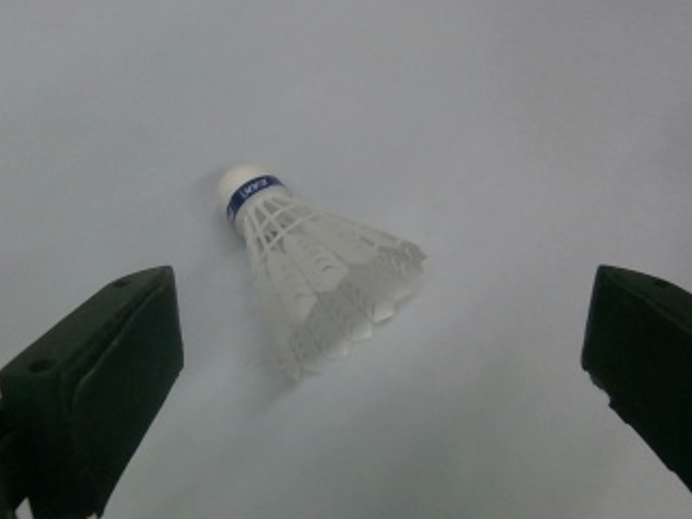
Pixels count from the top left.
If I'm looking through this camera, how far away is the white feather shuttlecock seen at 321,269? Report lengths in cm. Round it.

14 centimeters

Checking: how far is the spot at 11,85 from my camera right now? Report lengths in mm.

186 millimeters

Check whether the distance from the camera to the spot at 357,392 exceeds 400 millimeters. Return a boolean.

False

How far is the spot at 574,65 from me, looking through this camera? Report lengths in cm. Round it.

28 centimeters

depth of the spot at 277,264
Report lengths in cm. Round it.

15 centimeters

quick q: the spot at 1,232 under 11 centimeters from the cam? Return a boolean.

False

